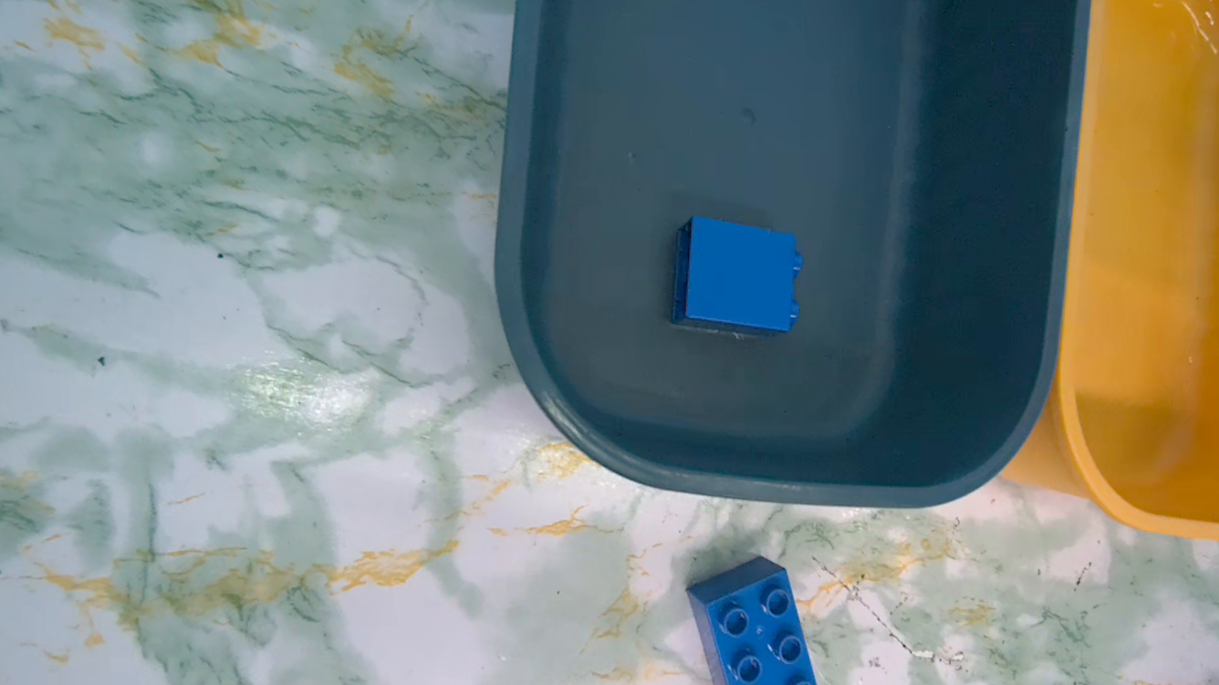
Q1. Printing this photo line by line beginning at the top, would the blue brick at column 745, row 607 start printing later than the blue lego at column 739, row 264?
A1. Yes

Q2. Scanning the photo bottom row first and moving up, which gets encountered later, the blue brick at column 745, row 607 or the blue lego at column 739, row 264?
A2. The blue lego

